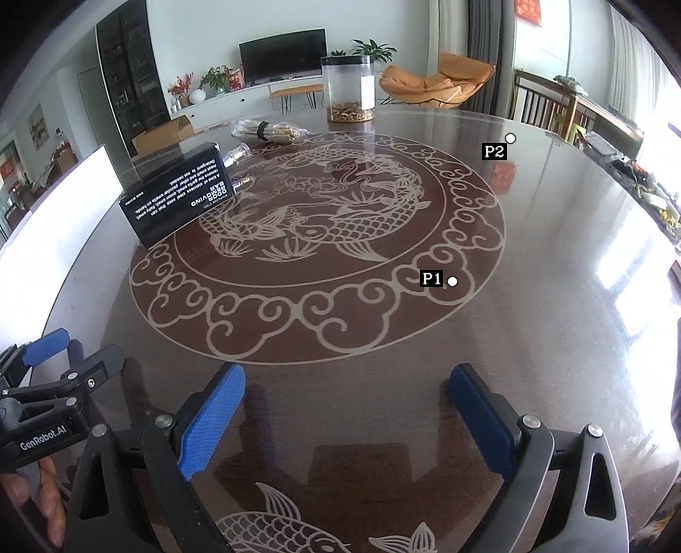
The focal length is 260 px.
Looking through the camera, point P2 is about 34.3 centimeters away.
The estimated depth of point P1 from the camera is 15.3 centimeters.
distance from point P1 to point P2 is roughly 40.4 centimeters
